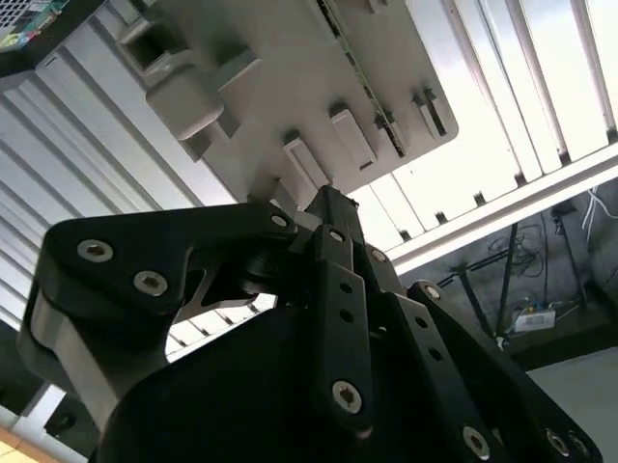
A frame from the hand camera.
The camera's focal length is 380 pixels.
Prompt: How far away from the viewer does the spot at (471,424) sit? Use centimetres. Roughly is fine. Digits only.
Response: 7

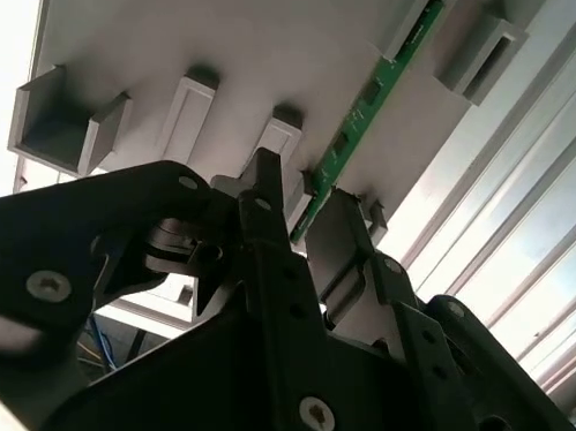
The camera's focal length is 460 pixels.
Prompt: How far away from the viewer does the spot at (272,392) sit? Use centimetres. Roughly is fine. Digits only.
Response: 7

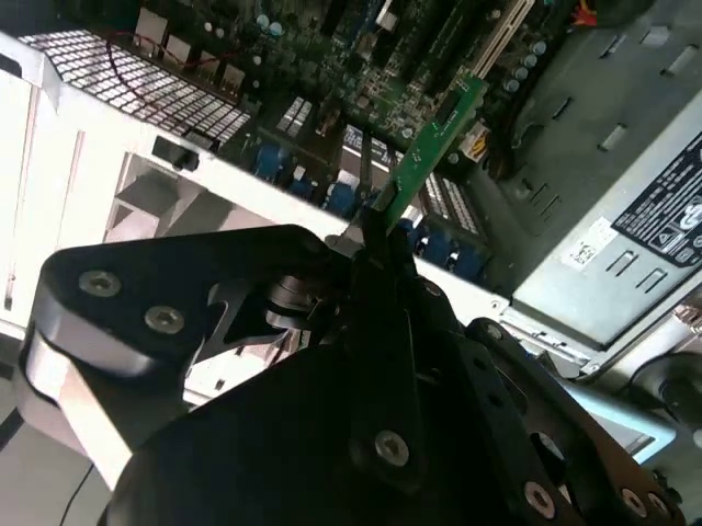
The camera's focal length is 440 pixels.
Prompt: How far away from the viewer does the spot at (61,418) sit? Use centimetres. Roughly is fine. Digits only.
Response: 8

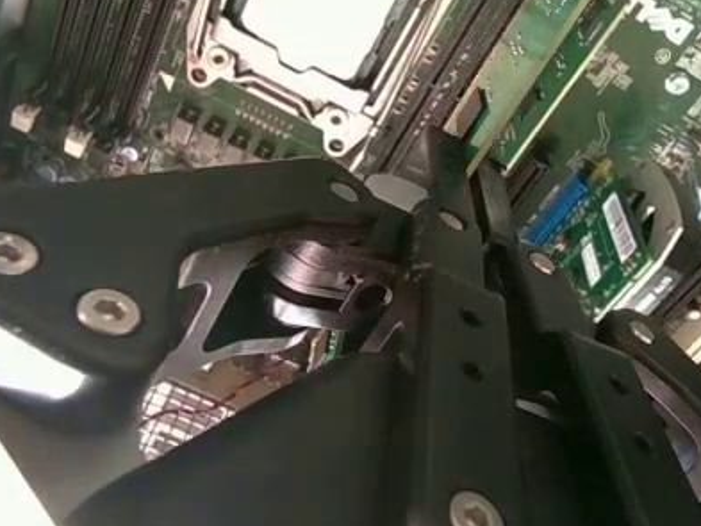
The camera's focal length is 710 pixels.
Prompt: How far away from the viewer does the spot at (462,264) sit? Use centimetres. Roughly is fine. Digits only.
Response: 11

